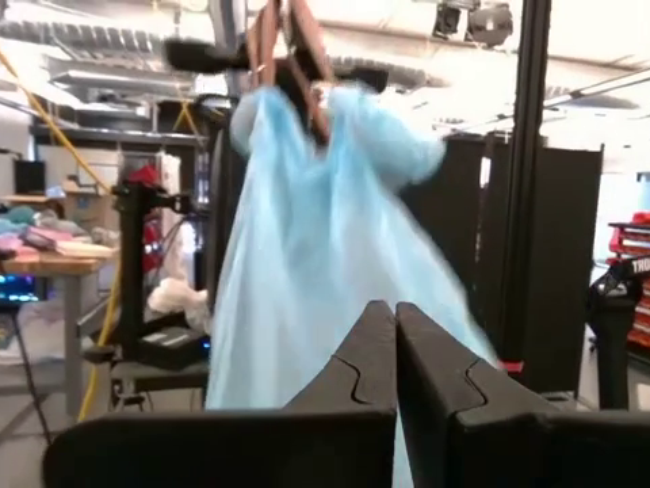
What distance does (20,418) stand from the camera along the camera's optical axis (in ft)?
8.309

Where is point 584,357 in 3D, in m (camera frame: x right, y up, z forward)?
(1.852, -0.807, 2.969)

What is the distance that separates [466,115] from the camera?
3882mm

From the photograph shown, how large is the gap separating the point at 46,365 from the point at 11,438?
0.418 metres

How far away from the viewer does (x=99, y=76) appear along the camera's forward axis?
4312mm

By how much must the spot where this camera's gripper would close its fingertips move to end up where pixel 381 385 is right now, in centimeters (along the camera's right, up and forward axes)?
(-1.1, -0.1, -4.4)

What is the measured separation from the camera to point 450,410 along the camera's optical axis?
6.1 centimetres

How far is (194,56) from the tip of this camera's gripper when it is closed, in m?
0.348

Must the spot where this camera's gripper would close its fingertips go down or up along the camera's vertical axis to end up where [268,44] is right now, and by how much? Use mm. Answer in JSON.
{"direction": "up", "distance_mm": 183}

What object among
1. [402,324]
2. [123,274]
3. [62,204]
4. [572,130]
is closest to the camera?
[402,324]

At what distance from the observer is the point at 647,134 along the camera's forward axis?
12.090 feet

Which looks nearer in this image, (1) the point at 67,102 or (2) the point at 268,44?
(2) the point at 268,44

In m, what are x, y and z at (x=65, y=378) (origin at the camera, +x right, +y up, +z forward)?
(-1.295, -0.677, 2.288)

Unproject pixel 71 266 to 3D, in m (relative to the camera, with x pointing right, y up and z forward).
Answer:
(-1.167, -0.103, 2.112)

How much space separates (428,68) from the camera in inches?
149.29

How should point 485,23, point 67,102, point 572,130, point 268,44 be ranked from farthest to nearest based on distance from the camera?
point 67,102
point 572,130
point 485,23
point 268,44

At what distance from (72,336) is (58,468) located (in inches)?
101.09

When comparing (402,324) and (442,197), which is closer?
(402,324)

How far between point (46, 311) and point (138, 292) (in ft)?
5.873

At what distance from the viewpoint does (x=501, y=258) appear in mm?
670

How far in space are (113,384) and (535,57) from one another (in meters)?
1.049

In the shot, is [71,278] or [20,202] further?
[20,202]

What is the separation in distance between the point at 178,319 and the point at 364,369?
1.152 metres

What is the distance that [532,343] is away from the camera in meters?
2.864

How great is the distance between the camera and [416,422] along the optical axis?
3.11 inches

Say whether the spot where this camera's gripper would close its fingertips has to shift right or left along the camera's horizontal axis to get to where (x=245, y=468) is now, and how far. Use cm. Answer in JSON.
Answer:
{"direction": "left", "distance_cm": 2.5}

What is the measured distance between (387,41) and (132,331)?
139.45 inches
